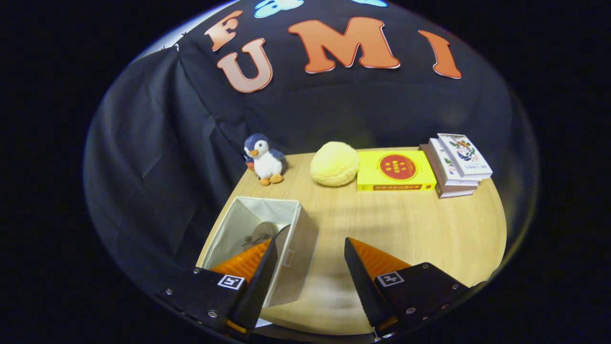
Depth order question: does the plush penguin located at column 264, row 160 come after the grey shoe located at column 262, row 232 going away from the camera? yes
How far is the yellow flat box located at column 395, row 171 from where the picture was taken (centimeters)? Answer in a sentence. The distance between the lens and the yellow flat box located at column 395, row 171 is 47.5 centimeters.
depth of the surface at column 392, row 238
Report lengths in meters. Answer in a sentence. The surface at column 392, row 238 is at a depth of 0.351 meters.
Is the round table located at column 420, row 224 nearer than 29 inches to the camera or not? yes
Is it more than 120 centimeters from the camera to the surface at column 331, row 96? no
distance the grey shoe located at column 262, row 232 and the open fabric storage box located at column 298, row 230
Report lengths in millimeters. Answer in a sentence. In the real scene, the grey shoe located at column 262, row 232 and the open fabric storage box located at column 298, row 230 are separated by 177 millimeters, point to point.
